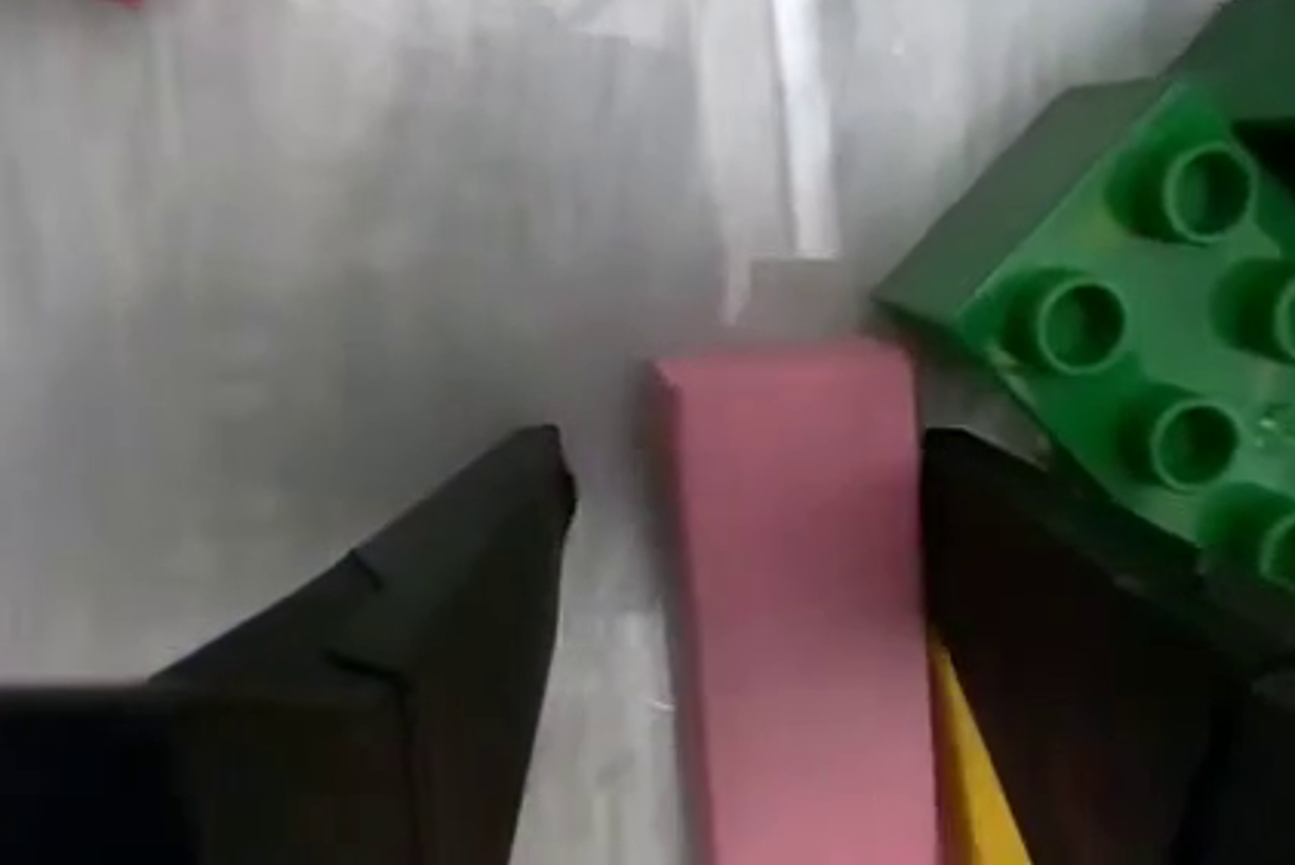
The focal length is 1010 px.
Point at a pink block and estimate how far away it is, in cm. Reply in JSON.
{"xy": [792, 564], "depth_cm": 9.3}
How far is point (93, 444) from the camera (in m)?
0.098
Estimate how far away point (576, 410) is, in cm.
10.3
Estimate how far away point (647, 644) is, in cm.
10.8
